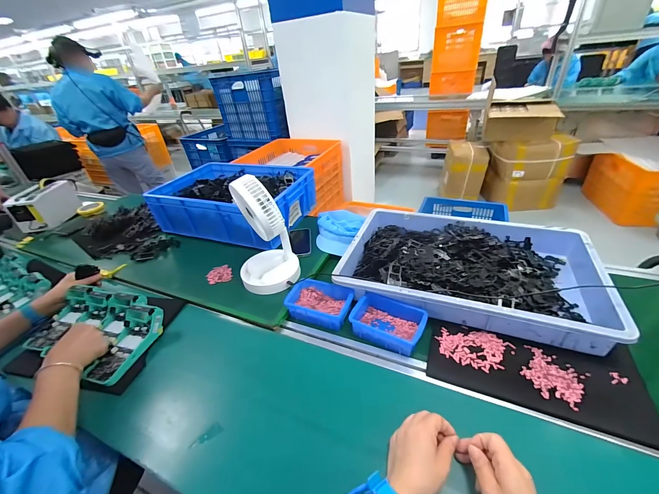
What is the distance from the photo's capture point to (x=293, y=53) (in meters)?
1.55

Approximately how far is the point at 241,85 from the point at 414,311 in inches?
63.52

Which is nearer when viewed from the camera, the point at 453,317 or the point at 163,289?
the point at 453,317

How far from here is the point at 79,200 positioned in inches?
50.04

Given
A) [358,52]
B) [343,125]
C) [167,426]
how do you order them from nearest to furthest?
[167,426] < [358,52] < [343,125]

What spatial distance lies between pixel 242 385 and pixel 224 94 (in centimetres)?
169.7

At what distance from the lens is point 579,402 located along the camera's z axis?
473 millimetres

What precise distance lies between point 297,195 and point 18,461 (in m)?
0.80

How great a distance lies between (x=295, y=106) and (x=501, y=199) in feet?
5.90

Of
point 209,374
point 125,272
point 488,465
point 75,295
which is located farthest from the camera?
point 125,272

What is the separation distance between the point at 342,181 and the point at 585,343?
1.45m

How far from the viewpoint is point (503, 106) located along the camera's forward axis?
2.22 metres

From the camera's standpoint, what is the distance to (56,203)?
1105 millimetres

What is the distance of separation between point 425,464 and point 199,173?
1.17 meters

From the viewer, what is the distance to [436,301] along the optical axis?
591mm

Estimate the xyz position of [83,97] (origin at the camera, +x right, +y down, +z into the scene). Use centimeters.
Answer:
(-137.1, -83.4, 161.3)

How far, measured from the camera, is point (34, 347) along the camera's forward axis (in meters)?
0.64

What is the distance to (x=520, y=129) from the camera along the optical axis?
6.913ft

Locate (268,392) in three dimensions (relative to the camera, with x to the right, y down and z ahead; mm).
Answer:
(-125, 300, 595)

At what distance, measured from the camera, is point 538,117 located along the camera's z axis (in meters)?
2.01

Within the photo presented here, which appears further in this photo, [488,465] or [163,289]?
[163,289]

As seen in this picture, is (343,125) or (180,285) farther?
(343,125)

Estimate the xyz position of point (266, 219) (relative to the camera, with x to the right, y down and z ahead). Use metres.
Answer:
(-0.137, -0.061, 0.632)
